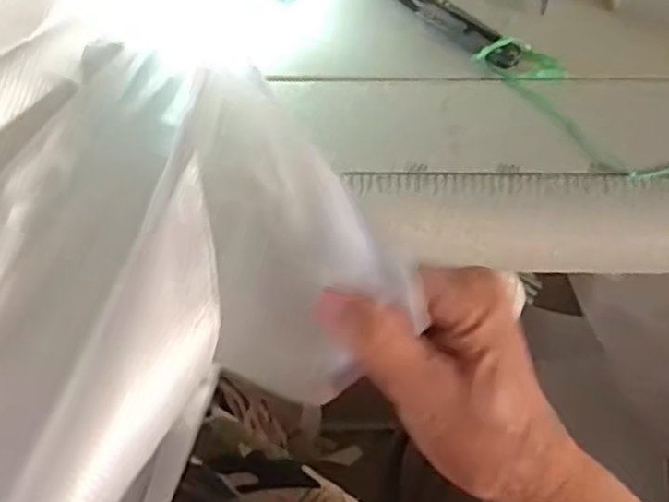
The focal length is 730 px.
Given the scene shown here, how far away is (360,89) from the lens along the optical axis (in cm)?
41.0

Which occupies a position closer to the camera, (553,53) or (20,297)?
(20,297)

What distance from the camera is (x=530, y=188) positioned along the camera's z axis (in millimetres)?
391

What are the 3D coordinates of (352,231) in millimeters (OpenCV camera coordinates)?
(7, -9, 293)

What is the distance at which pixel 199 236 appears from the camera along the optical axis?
29.3 cm

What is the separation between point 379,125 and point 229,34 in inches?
4.07

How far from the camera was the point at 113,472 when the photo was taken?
0.274 m

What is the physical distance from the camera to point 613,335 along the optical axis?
89.8cm

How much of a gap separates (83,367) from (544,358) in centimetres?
78.3

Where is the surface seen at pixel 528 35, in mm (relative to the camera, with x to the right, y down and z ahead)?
(114, -129, 433)

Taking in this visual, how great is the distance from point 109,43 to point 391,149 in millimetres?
161

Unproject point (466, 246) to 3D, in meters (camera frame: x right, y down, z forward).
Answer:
(0.068, -0.003, 0.387)

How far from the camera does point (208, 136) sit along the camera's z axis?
34.9 centimetres

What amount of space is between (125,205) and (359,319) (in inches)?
5.14

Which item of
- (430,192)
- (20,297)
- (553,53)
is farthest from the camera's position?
(553,53)

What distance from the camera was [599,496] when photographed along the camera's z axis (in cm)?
29.1

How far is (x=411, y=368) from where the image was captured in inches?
10.78

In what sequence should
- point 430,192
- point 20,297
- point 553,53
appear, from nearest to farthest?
point 20,297 < point 430,192 < point 553,53

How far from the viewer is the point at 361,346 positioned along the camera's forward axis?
0.909 feet

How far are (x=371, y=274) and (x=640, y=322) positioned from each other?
686mm

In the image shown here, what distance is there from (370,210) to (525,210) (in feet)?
0.269

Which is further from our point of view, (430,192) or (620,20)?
(620,20)

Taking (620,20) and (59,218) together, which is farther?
(620,20)
